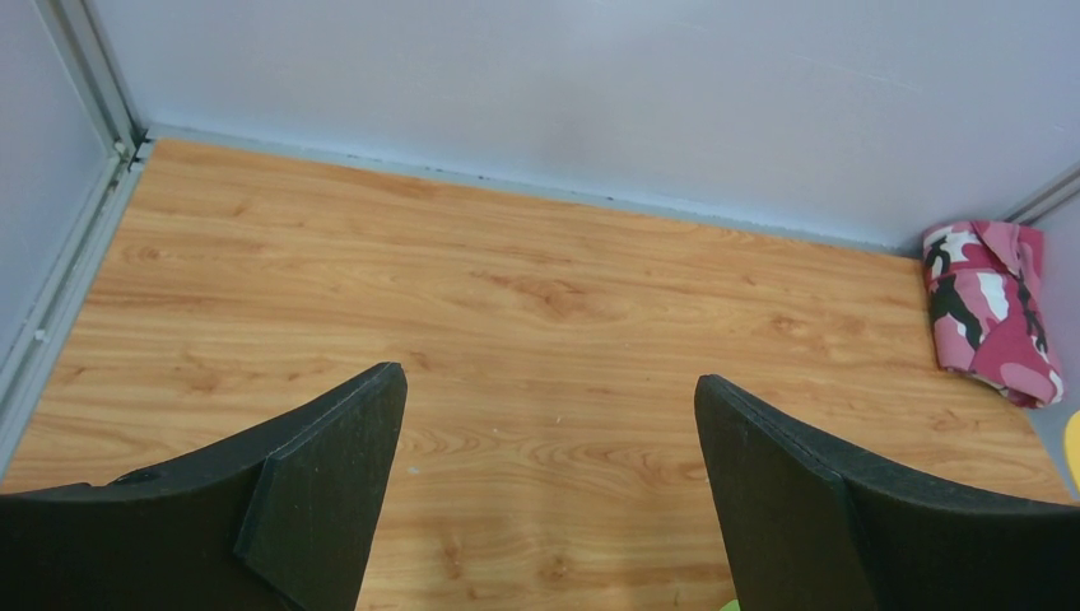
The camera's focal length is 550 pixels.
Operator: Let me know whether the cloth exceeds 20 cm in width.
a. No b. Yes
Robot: a
